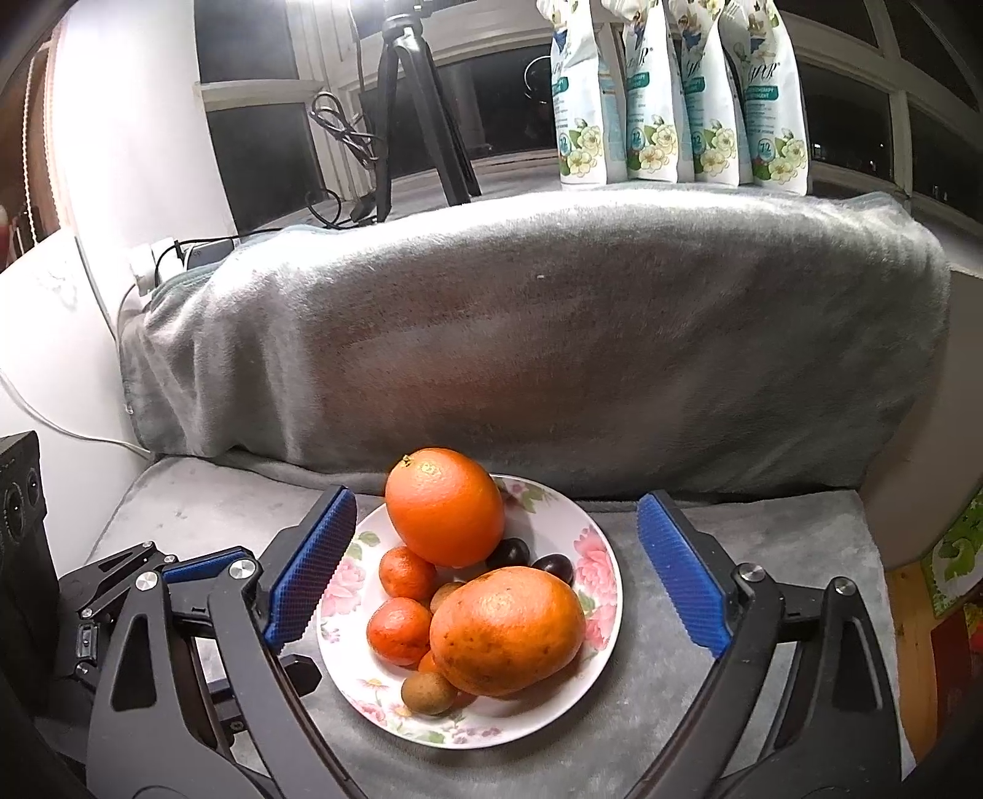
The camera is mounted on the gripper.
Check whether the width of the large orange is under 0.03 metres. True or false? False
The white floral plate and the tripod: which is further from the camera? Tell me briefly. Looks like the tripod.
